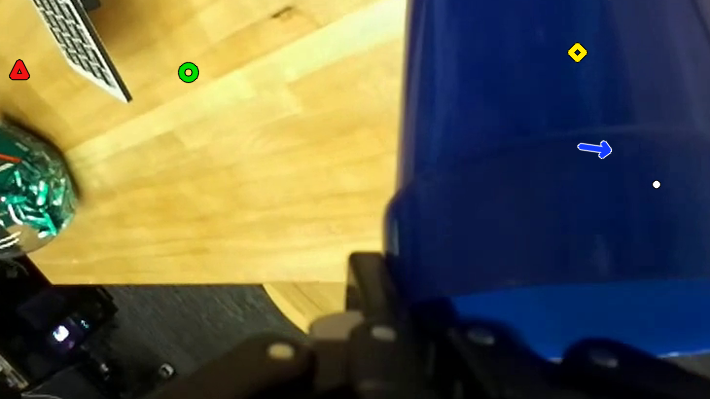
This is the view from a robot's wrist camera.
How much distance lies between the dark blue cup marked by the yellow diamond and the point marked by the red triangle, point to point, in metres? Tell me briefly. ~0.848 meters
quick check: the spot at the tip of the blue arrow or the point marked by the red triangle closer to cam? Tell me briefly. The spot at the tip of the blue arrow, it seems.
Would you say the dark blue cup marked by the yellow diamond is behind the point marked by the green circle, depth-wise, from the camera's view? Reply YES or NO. NO
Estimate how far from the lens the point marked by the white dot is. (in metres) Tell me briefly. The camera is 0.121 meters from the point marked by the white dot.
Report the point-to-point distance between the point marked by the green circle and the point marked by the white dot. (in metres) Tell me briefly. Looks like 0.555 meters.
